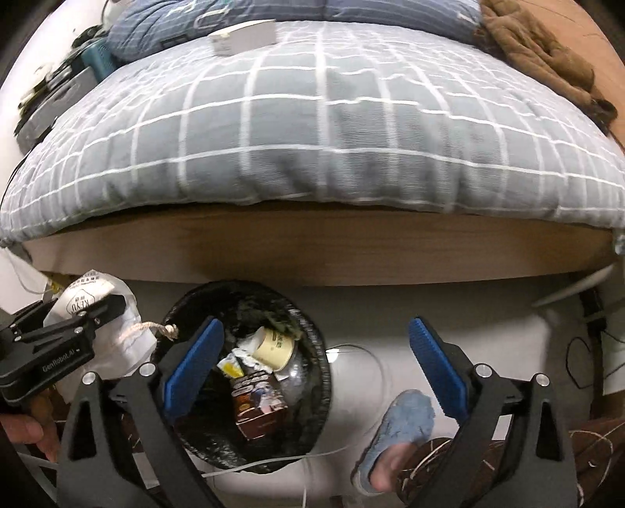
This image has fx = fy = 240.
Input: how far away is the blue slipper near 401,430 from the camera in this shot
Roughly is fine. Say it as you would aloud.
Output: Thirty-seven centimetres.
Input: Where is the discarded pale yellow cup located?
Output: Inside the black-lined bin.
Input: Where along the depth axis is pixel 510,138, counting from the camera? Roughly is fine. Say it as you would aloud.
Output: Thirteen centimetres.
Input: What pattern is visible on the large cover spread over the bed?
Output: The cover has a grid of white lines on a grey background.
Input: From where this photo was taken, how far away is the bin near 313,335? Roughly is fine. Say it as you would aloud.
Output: Twenty-nine centimetres.
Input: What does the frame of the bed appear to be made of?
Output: The bed frame appears to be made of wood.
